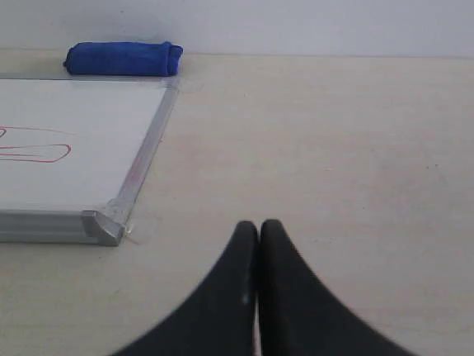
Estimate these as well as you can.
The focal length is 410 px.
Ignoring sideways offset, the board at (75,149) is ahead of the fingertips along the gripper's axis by 31.1 cm.
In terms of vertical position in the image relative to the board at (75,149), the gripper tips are further down.
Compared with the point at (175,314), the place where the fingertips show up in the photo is higher.
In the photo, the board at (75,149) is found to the left of the gripper.
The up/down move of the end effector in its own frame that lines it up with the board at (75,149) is 9.1 cm down.
